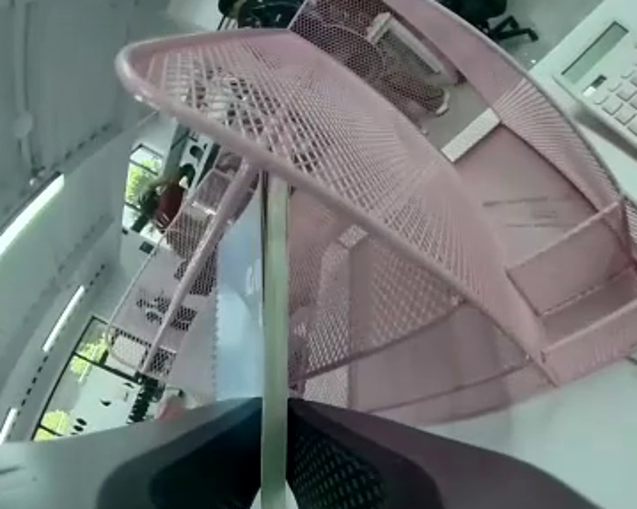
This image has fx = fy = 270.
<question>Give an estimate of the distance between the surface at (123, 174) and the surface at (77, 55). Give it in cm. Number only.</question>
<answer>213.7</answer>
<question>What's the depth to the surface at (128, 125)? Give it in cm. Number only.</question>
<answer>284.3</answer>
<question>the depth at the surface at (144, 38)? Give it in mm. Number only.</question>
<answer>2050</answer>
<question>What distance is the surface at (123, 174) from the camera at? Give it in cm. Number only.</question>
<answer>337.9</answer>
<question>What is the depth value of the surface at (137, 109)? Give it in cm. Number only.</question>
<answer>273.2</answer>
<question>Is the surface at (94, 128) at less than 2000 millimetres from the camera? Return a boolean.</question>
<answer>false</answer>
